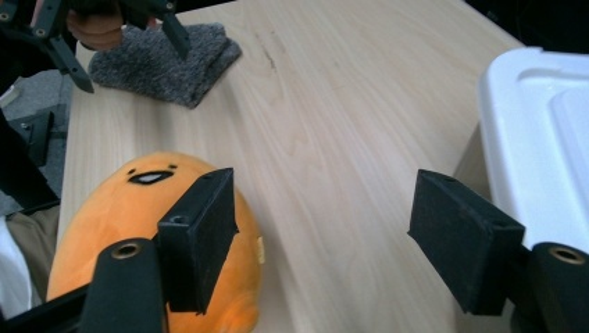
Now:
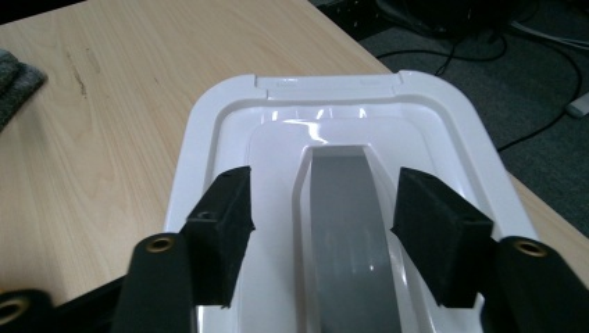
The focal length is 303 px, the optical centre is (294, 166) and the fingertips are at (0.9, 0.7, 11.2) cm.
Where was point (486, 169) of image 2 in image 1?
out of view
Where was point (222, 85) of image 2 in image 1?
[509, 54]
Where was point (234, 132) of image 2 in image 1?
[528, 96]
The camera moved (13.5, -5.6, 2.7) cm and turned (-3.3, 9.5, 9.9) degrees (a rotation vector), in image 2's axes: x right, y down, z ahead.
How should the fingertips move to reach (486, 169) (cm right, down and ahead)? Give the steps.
In image 1: out of view, so can't triangulate
Depth by eye ≈ 15.9 cm
Right of the camera = (x - centre x) * depth / focal length = (486 - 294) * 15.9 / 303 = 10.1 cm
Down from the camera = (y - centre y) * depth / focal length = (169 - 166) * 15.9 / 303 = 0.2 cm
Offset = (right, down, depth) - fingertips = (10.1, 0.2, 15.9) - (0.9, 0.7, 11.2) = (9.2, -0.5, 4.7) cm
Between the fingers? no
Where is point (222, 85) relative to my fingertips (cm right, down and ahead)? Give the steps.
In image 1: (509, 54)
Lens distortion: small
Without the rotation = (509, 54) rotated by (3.3, -9.5, -9.9) degrees = (424, 16)
Parallax in x = 424 - 222 = 202 px
Pixels from centre = 424 - 294 = 130 px
Depth = (focal length * move right - pixels from centre * move ahead) / parallax = (303 * 13.5 - 130 * 2.7) / 202 = (4090.5 - 351) / 202 = 3739.5 / 202 = 18.5 cm
Right of the camera = (x - centre x) * depth / focal length = (222 - 294) * 18.5 / 303 = -4.4 cm
Down from the camera = (y - centre y) * depth / focal length = (85 - 166) * 18.5 / 303 = -4.9 cm
Offset = (right, down, depth) - fingertips = (-4.4, -4.9, 18.5) - (0.9, 0.7, 11.2) = (-5.3, -5.6, 7.3) cm
Between the fingers? no
